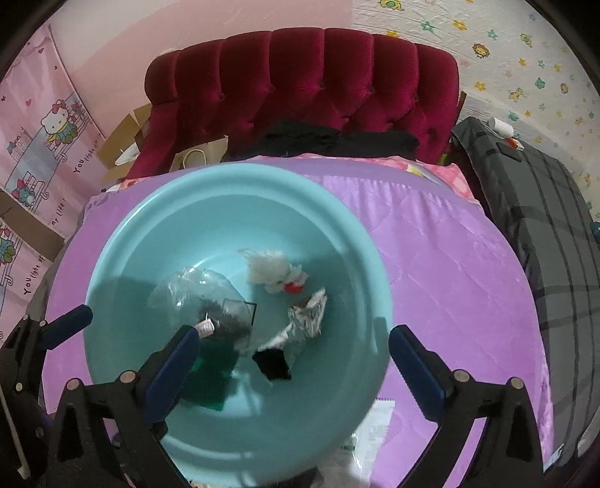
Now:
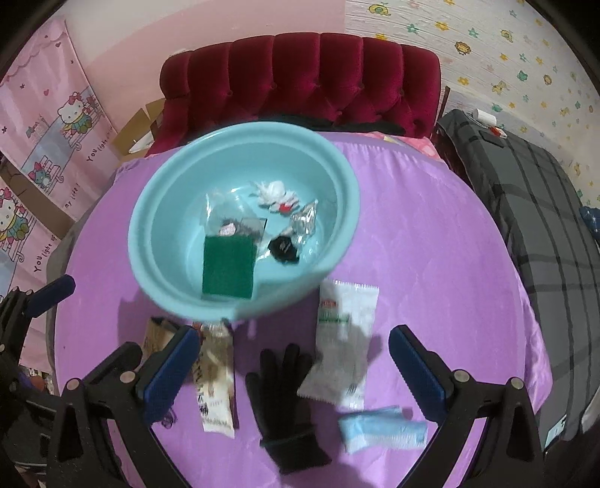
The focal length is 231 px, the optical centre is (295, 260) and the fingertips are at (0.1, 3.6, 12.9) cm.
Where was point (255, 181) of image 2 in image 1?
[241, 248]
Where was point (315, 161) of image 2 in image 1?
[322, 232]
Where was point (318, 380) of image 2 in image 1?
out of view
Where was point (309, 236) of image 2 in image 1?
[311, 341]
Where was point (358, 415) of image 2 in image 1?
out of view
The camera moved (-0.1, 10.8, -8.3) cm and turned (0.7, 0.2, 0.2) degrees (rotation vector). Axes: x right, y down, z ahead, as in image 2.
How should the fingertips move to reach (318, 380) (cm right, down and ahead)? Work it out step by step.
In image 1: out of view, so can't triangulate
Estimated depth ≈ 21.0 cm
Right of the camera ≈ 2.3 cm
Down from the camera ≈ 12.2 cm
Offset = (right, down, depth) - fingertips = (2.3, 12.2, 21.0) - (0.1, 3.6, 12.9) = (2.2, 8.6, 8.1) cm
Between the fingers? no
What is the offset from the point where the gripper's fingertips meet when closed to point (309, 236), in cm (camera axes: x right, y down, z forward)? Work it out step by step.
In image 1: (311, 341)
Lens distortion: small
Corrected for the turn = (311, 341) rotated by (-0.7, -0.2, -0.2) degrees = (311, 344)
Shift in y = 344 - 236 = 108 px
Pixels from centre = 344 - 260 = 84 px
Depth = (focal length · move down - pixels from centre · move ahead) / shift = (231 · 10.8 - 84 · (-8.3)) / 108 = (2494.8 - (-697.2)) / 108 = 3192 / 108 = 29.6 cm
Right of the camera = (x - centre x) · depth / focal length = (309 - 295) · 29.6 / 231 = 1.8 cm
Down from the camera = (y - centre y) · depth / focal length = (236 - 260) · 29.6 / 231 = -3.1 cm
Offset = (right, down, depth) - fingertips = (1.8, -3.1, 29.6) - (0.1, 3.6, 12.9) = (1.7, -6.7, 16.7) cm
Between the fingers? no
